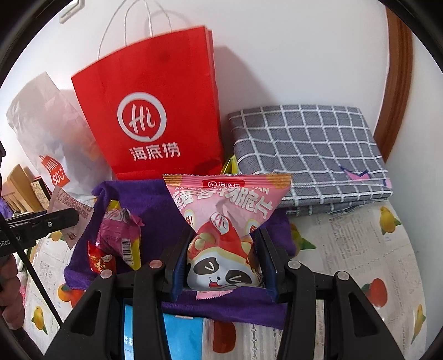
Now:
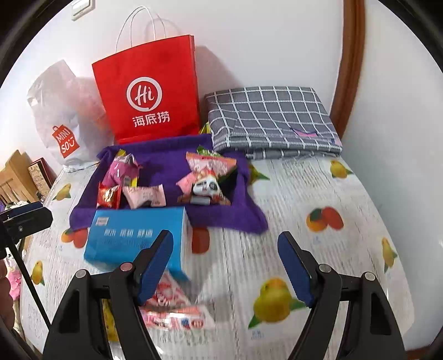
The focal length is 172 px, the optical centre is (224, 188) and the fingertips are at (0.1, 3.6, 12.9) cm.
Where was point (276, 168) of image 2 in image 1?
[322, 227]
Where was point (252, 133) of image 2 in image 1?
[298, 181]
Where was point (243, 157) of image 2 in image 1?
[284, 220]
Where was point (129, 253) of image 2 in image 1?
out of view
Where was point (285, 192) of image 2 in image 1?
[333, 264]
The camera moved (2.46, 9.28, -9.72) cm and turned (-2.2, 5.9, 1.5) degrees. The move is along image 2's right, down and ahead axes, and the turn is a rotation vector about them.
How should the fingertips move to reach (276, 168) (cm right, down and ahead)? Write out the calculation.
In image 1: (322, 227)
Lens distortion: too large to triangulate
Estimated depth ≈ 35.1 cm
Right of the camera ≈ 10.9 cm
Down from the camera ≈ -4.2 cm
Offset = (right, down, depth) - fingertips = (10.9, -4.2, 35.1) - (0.1, 3.6, 12.9) = (10.8, -7.8, 22.2) cm
Would the fingertips close on that exact spot? no
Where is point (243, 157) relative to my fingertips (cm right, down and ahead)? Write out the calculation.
In image 1: (284, 220)
Lens distortion: small
Corrected for the turn = (284, 220) rotated by (2.2, -5.9, -1.5) degrees = (265, 211)
Shift in y = 211 - 157 = 54 px
Pixels from centre = 211 - 188 = 23 px
Depth = (focal length * move down - pixels from centre * move ahead) / shift = (172 * 9.28 - 23 * (-9.72)) / 54 = (1596.16 - (-223.56)) / 54 = 1819.72 / 54 = 33.7 cm
Right of the camera = (x - centre x) * depth / focal length = (243 - 224) * 33.7 / 172 = 3.7 cm
Down from the camera = (y - centre y) * depth / focal length = (157 - 188) * 33.7 / 172 = -6.1 cm
Offset = (right, down, depth) - fingertips = (3.7, -6.1, 33.7) - (0.1, 3.6, 12.9) = (3.6, -9.7, 20.8) cm
Would the fingertips close on that exact spot? no
